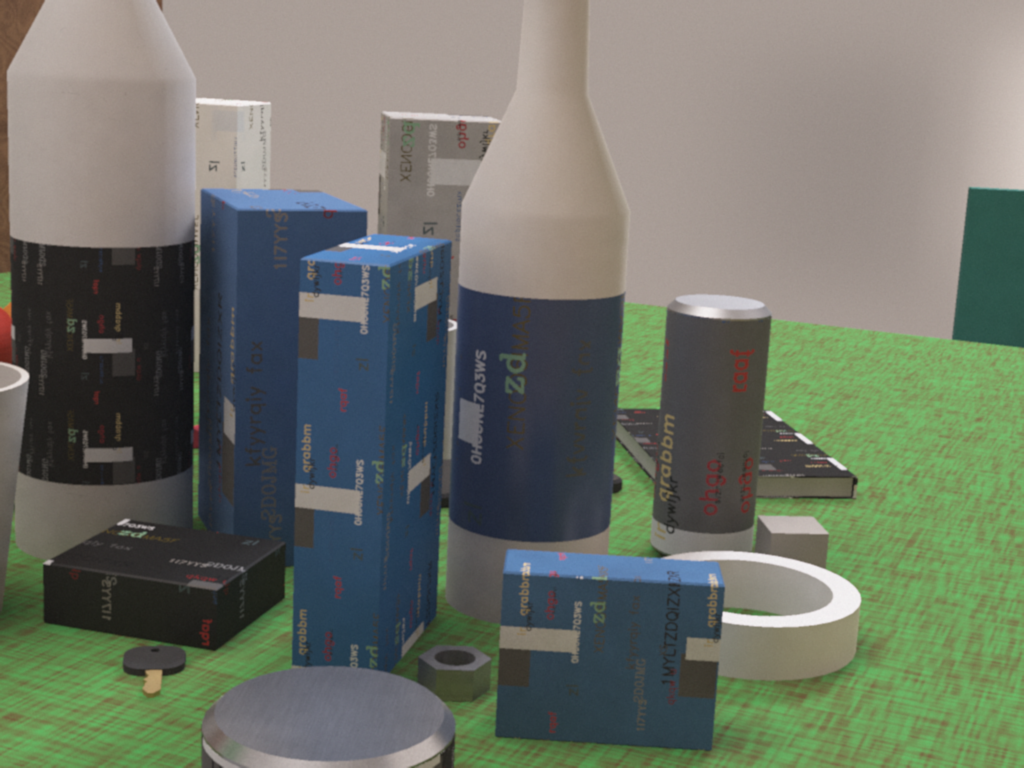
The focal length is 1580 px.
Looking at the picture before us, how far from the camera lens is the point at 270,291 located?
2.447ft

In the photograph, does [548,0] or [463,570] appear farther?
[463,570]

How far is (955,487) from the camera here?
38.90 inches

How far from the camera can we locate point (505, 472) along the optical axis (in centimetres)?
70.3

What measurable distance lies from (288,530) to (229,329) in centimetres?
10.2

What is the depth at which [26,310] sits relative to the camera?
75.2 cm

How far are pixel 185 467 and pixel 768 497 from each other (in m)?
0.350

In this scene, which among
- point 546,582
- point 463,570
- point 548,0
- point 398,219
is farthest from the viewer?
point 398,219

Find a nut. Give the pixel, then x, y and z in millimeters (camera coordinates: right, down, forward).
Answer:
(455, 673), at (-22, 115, 628)

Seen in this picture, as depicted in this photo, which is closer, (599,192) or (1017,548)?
(599,192)

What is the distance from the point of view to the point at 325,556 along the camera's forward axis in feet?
2.071

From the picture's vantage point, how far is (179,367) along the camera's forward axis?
77.6 cm

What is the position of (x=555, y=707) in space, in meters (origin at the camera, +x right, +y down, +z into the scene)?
(0.016, 0.122, 0.596)

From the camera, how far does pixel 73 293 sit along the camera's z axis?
0.740 metres

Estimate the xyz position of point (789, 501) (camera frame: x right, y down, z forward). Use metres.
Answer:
(0.164, 0.070, 0.938)

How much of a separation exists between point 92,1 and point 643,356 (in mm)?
715

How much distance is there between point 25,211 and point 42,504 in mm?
141

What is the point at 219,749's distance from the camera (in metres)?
0.508
